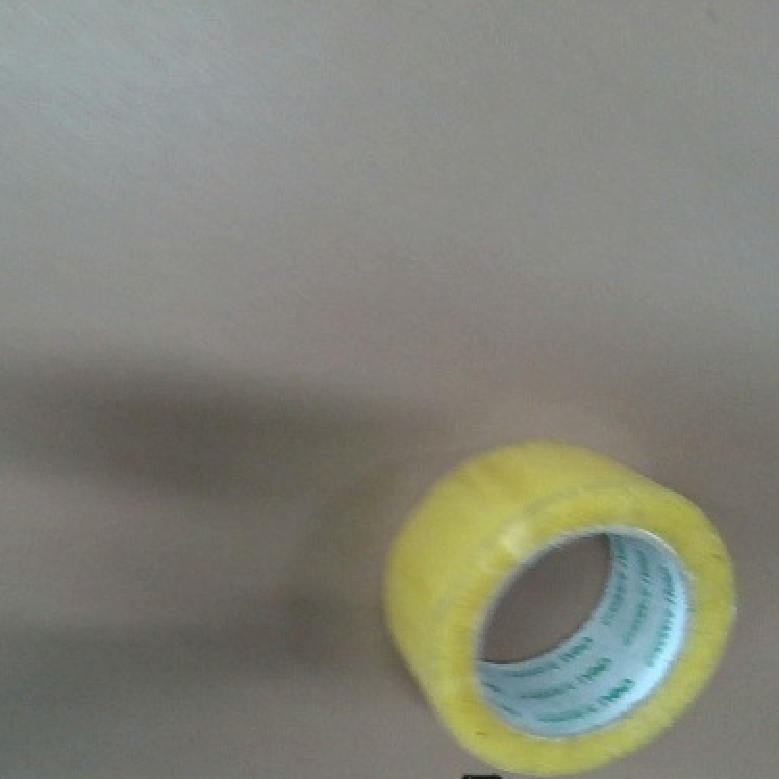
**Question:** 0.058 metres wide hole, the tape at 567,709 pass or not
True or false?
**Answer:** False

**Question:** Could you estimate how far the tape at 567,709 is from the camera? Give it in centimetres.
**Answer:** 30

